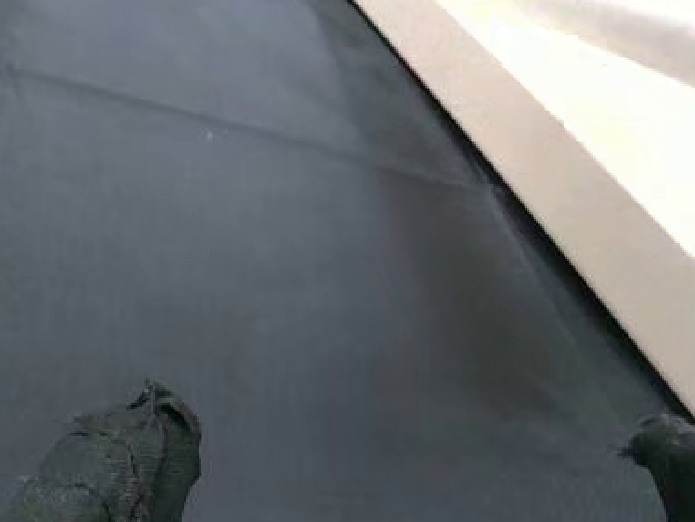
* **the spot at pixel (x=272, y=134) depth (centimetres):** 28.9
* **estimated depth of the spot at pixel (x=108, y=61) (centimetres):** 28.7
* **viewer distance to the spot at pixel (x=570, y=320) (centimetres):** 25.7
* **Distance (the spot at pixel (x=272, y=134), the spot at pixel (x=35, y=214)) (centimetres):** 10.8
* **line length the spot at pixel (x=393, y=444) to the spot at pixel (x=570, y=320) (centimetres):** 10.5
* **the spot at pixel (x=35, y=214) depth estimate (centimetres):** 20.3
